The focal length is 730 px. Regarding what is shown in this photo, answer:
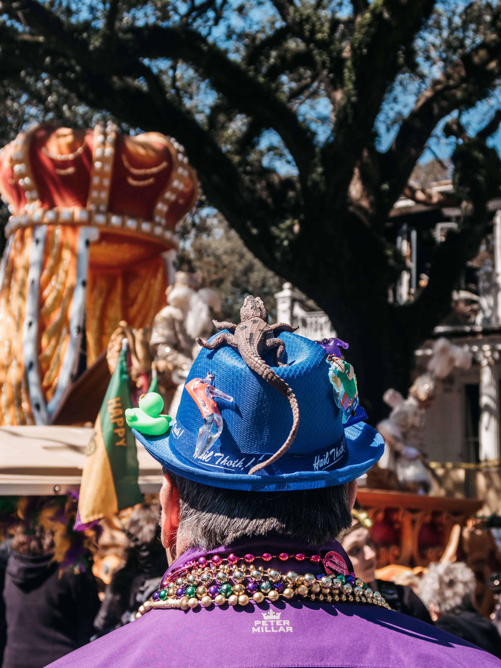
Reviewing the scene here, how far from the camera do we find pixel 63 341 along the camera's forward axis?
686 centimetres

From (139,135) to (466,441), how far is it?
42.9ft

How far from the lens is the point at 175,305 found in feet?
21.5

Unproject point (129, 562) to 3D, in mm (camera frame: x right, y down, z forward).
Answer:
(-629, 1188, 3783)

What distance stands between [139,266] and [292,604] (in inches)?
263

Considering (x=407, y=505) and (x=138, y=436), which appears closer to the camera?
(x=138, y=436)

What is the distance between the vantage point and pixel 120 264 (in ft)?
25.4

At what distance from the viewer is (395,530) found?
23.6ft

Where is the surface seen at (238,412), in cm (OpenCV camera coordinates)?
(-2, 14, 134)

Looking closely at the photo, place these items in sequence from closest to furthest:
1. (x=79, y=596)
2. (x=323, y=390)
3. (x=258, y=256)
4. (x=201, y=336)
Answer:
1. (x=323, y=390)
2. (x=79, y=596)
3. (x=201, y=336)
4. (x=258, y=256)

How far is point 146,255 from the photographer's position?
25.0 ft

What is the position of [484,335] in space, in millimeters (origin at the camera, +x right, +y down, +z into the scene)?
(5445, 34, 16938)

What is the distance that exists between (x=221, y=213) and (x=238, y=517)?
9.09 m

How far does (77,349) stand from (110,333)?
0.70 metres

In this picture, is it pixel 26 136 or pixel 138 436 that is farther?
pixel 26 136

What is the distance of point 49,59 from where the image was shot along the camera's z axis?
9.35 meters

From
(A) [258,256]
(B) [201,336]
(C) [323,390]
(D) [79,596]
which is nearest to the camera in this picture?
(C) [323,390]

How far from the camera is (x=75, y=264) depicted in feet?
22.8

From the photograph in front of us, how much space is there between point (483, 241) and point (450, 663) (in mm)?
12942

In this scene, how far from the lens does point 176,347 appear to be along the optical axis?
641 cm

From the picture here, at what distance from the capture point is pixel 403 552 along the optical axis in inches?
283

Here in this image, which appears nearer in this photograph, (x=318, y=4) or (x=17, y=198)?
(x=17, y=198)

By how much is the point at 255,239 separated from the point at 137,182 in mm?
2854
